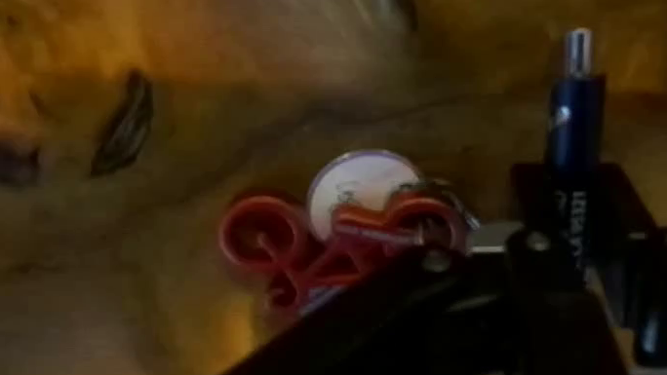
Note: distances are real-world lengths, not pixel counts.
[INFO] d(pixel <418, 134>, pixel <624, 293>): 65 mm.
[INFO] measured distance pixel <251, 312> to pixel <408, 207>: 52 mm.
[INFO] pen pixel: <574, 126>
